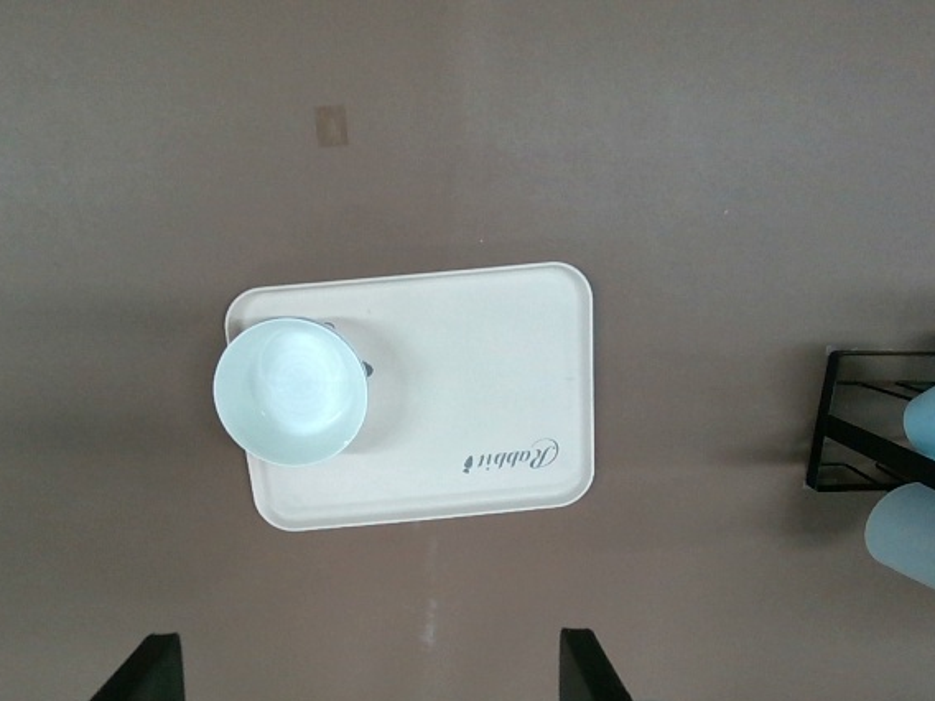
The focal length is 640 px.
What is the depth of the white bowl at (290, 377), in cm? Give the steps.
Real span: about 11.8 cm
Edge pixels: (214, 391), (366, 391)
Apparent span = 366 - 214 = 152 px
Depth = focal length * real span / apparent span = 640 * 11.8 / 152 = 49.7 cm
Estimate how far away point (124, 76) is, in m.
0.48
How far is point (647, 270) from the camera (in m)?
0.54
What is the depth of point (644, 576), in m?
0.62
